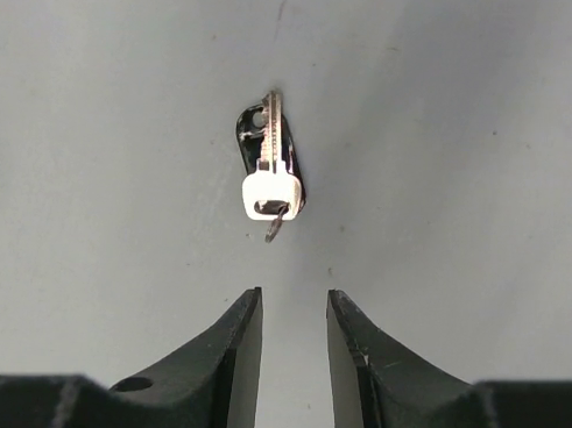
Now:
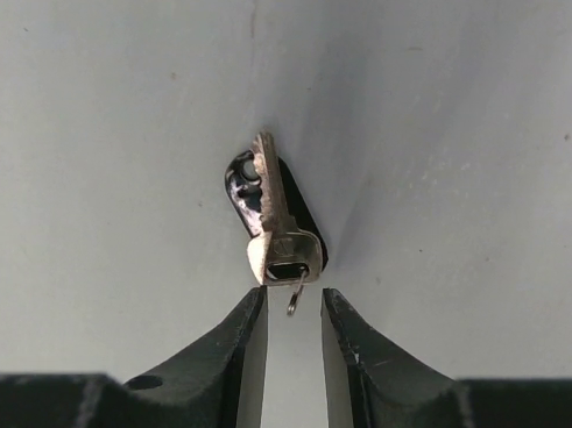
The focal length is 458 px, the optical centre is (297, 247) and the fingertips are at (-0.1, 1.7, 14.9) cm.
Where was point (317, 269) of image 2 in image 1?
[295, 209]
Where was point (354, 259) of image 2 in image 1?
[327, 207]
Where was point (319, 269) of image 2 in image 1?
[297, 209]
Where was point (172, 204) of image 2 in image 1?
[190, 139]
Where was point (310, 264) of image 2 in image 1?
[290, 204]
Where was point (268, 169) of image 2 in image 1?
[272, 122]
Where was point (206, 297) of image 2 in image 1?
[200, 224]
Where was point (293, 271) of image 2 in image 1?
[275, 208]
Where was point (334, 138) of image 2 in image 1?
[327, 106]
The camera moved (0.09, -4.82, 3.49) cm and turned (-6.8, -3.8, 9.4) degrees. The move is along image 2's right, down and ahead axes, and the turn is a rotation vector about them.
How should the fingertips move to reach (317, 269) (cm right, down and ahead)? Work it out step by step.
Same point in image 1: (295, 209)
Lens distortion: small
Corrected for the turn = (295, 209) rotated by (6.8, 3.8, -9.4) degrees = (315, 152)
Disparity in y = 152 - 269 = -117 px
Pixels from centre = 152 - 247 = -95 px
Depth = (focal length × move down - pixels from centre × move ahead) / disparity = (458 × (-4.82) - (-95) × 3.49) / (-117) = (-2207.56 - (-331.55)) / (-117) = -1876.01 / (-117) = 16.0 cm
Right of the camera = (x - centre x) × depth / focal length = (317 - 297) × 16.0 / 458 = 0.7 cm
Down from the camera = (y - centre y) × depth / focal length = (269 - 247) × 16.0 / 458 = 0.8 cm
From the fingertips = (right, down, depth) - fingertips = (0.7, 0.8, 16.0) - (-0.1, 1.7, 14.9) = (0.8, -0.9, 1.1) cm
Between the fingers? maybe
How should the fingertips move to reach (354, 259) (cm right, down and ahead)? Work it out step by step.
Same point in image 1: (327, 207)
Lens distortion: small
Corrected for the turn = (327, 207) rotated by (6.8, 3.8, -9.4) degrees = (347, 144)
Disparity in y = 144 - 259 = -115 px
Pixels from centre = 144 - 247 = -103 px
Depth = (focal length × move down - pixels from centre × move ahead) / disparity = (458 × (-4.82) - (-103) × 3.49) / (-115) = (-2207.56 - (-359.47)) / (-115) = -1848.09 / (-115) = 16.1 cm
Right of the camera = (x - centre x) × depth / focal length = (354 - 297) × 16.1 / 458 = 2.0 cm
Down from the camera = (y - centre y) × depth / focal length = (259 - 247) × 16.1 / 458 = 0.4 cm
From the fingertips = (right, down, depth) - fingertips = (2.0, 0.4, 16.1) - (-0.1, 1.7, 14.9) = (2.1, -1.3, 1.2) cm
Between the fingers? no
